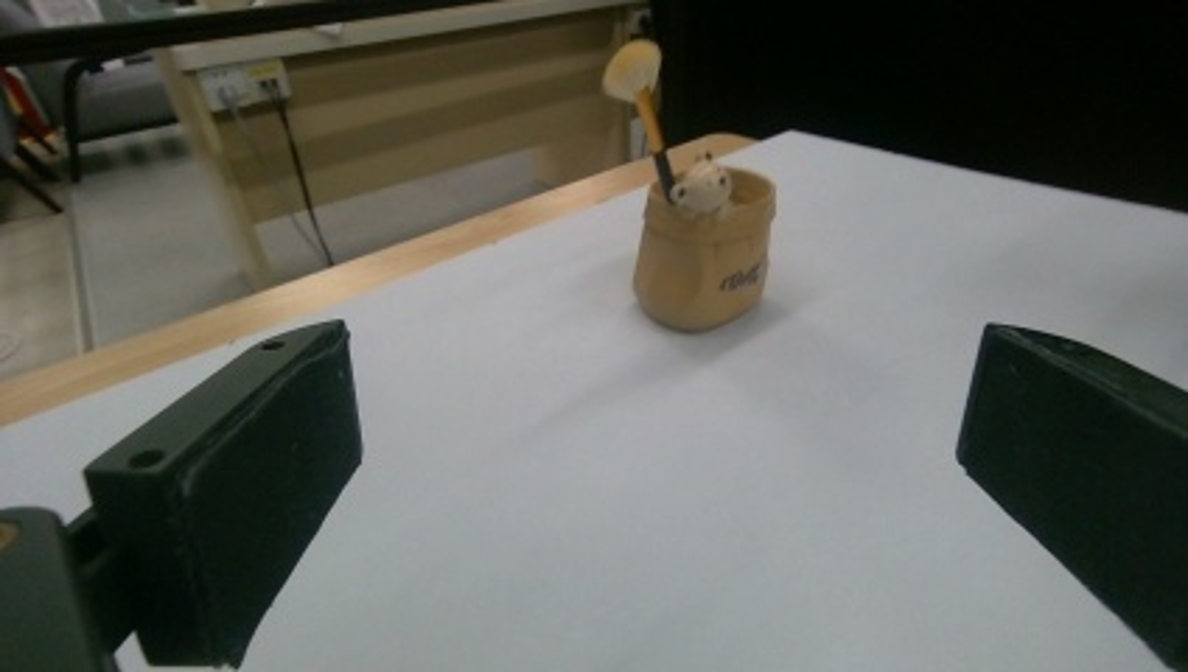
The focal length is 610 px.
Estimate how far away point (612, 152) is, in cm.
211.7
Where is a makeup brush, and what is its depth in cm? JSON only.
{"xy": [631, 68], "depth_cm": 28.8}
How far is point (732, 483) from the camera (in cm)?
27.7
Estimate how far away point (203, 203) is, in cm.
253.6
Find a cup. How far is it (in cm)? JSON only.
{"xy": [699, 281], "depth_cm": 35.0}
